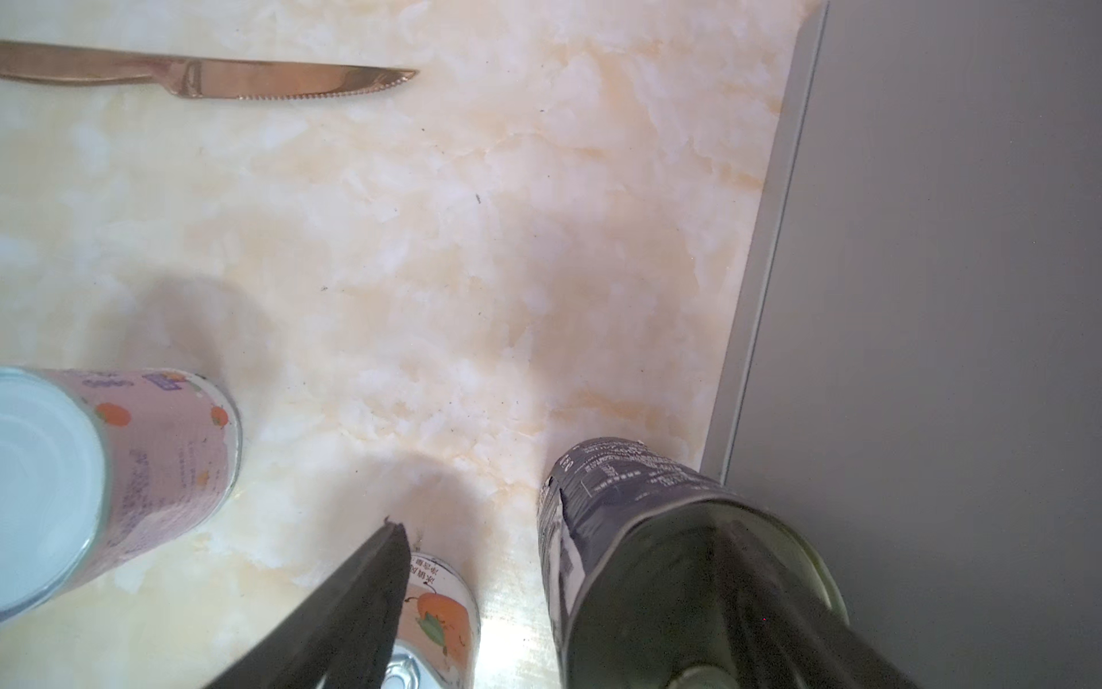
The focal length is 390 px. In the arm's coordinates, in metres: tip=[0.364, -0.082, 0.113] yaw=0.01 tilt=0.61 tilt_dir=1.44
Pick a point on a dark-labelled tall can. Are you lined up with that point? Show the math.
Dark-labelled tall can: pixel (633, 515)
Going straight down, the gripper lands at: (532, 465)
Error right in the image ~ 0.021 m
Error up in the image ~ 0.006 m (measured in the arm's xy plane; from this camera angle, the point appears below the landing spot)
Image right, in the arm's axes = (cos(yaw), sin(yaw)) = (cos(0.01), sin(0.01)) = (1.000, 0.010)
Image up, in the arm's axes = (-sin(yaw), cos(yaw)) = (-0.010, 1.000)
Move = error right * image right + error up * image up = 0.021 * (1.000, 0.010) + 0.006 * (-0.010, 1.000) = (0.021, 0.006) m
Target = tip + move = (0.364, -0.082) + (0.021, 0.006) = (0.385, -0.076) m
Length of the move = sqrt(0.021**2 + 0.006**2) = 0.022 m
Lined up (within 0.02 m)? 0.022 >= 0.02, so no
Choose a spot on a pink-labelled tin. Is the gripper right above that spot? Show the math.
Pink-labelled tin: pixel (120, 446)
Going straight down, the gripper lands at: (532, 465)
Error right in the image ~ -0.141 m
Error up in the image ~ 0.020 m
Image right, in the arm's axes = (cos(yaw), sin(yaw)) = (cos(0.01), sin(0.01)) = (1.000, 0.010)
Image up, in the arm's axes = (-sin(yaw), cos(yaw)) = (-0.010, 1.000)
Move = error right * image right + error up * image up = -0.141 * (1.000, 0.010) + 0.020 * (-0.010, 1.000) = (-0.141, 0.019) m
Target = tip + move = (0.364, -0.082) + (-0.141, 0.019) = (0.223, -0.063) m
Length of the move = sqrt((-0.141)**2 + 0.019**2) = 0.142 m
Lined up (within 0.02 m)? 0.142 >= 0.02, so no
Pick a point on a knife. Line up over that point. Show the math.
Knife: pixel (193, 77)
Going straight down, the gripper lands at: (532, 465)
Error right in the image ~ -0.172 m
Error up in the image ~ 0.183 m
Image right, in the arm's axes = (cos(yaw), sin(yaw)) = (cos(0.01), sin(0.01)) = (1.000, 0.010)
Image up, in the arm's axes = (-sin(yaw), cos(yaw)) = (-0.010, 1.000)
Move = error right * image right + error up * image up = -0.172 * (1.000, 0.010) + 0.183 * (-0.010, 1.000) = (-0.174, 0.181) m
Target = tip + move = (0.364, -0.082) + (-0.174, 0.181) = (0.190, 0.099) m
Length of the move = sqrt((-0.174)**2 + 0.181**2) = 0.251 m
Lined up before moving (within 0.02 m)? 0.251 >= 0.02, so no
